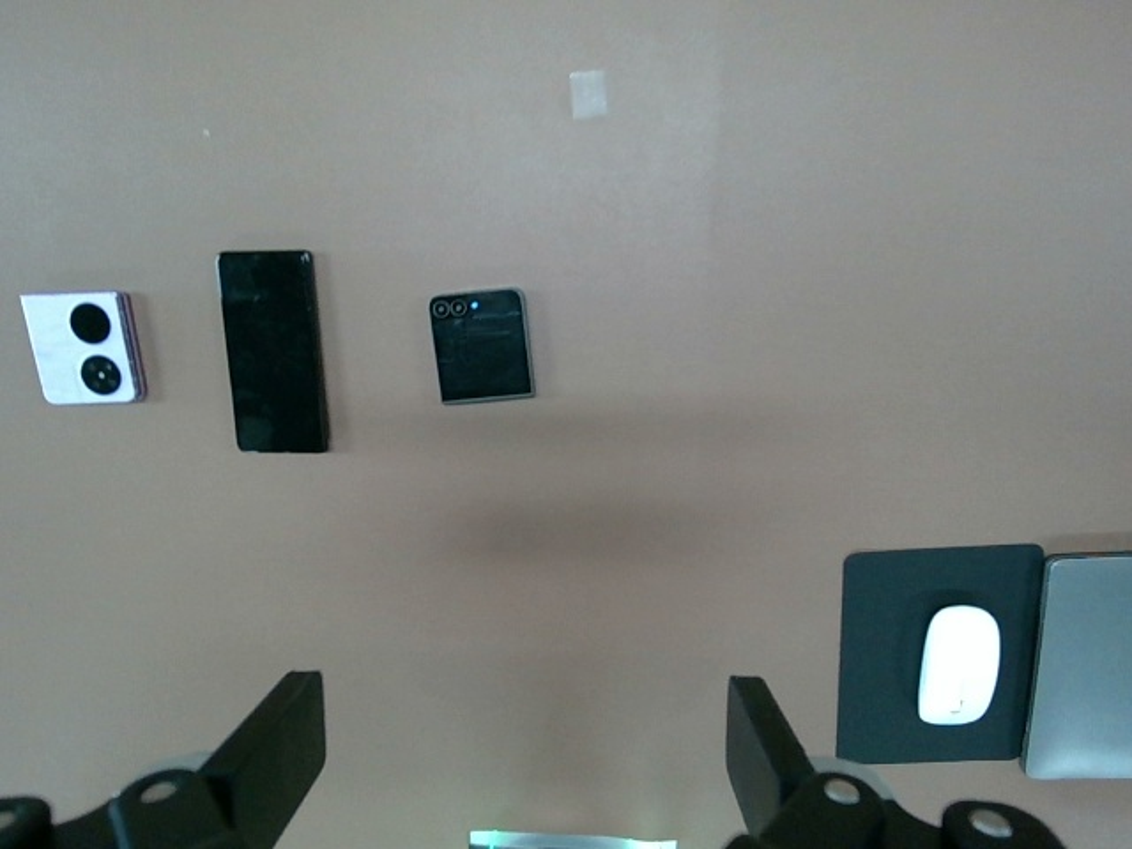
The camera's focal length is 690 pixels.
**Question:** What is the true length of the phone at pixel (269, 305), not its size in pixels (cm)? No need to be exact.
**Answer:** Approximately 15 centimeters.

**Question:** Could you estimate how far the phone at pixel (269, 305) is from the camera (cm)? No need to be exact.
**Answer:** The camera is 52 centimeters from the phone at pixel (269, 305).

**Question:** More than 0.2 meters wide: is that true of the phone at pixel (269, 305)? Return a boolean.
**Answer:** False

